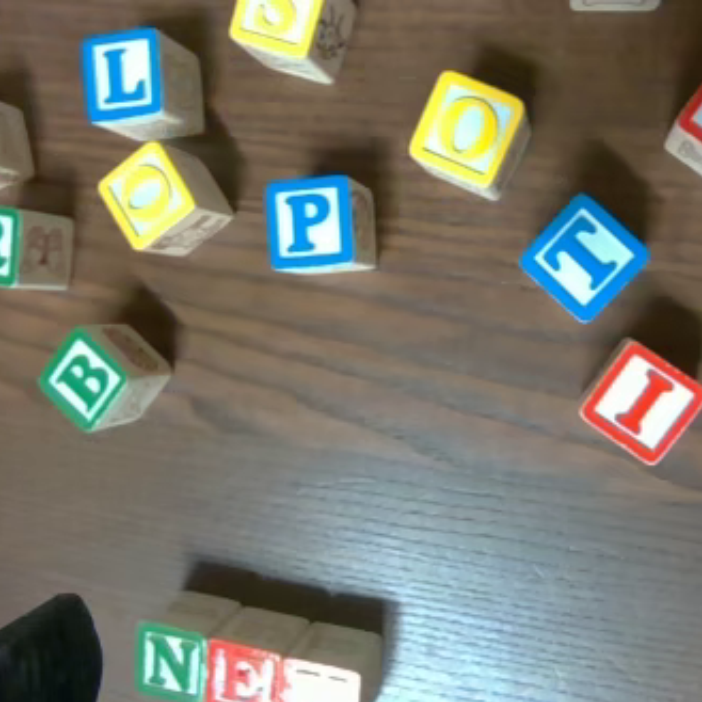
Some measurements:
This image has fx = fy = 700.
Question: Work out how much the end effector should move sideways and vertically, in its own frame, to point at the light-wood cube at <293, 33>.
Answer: The sideways and vertical offset from the gripper's axis to the light-wood cube at <293, 33> is 4.6 centimetres to the left and 8.1 centimetres up.

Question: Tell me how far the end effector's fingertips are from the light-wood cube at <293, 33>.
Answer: My estimate: 20.7 centimetres.

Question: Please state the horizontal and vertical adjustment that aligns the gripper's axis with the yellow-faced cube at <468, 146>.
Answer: Move the gripper 1.2 centimetres to the right and 4.7 centimetres up.

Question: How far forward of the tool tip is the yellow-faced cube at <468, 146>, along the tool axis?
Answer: Approx. 16.1 centimetres.

